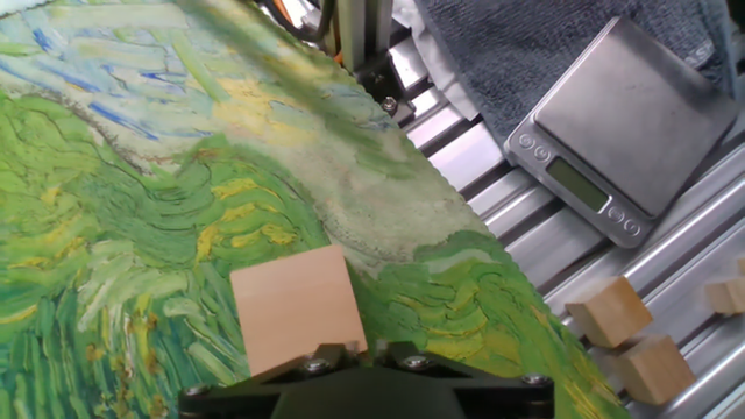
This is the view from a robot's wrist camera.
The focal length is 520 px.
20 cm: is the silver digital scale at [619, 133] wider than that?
no

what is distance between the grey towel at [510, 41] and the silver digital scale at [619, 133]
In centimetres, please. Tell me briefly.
About 9.5 cm, straight-line.

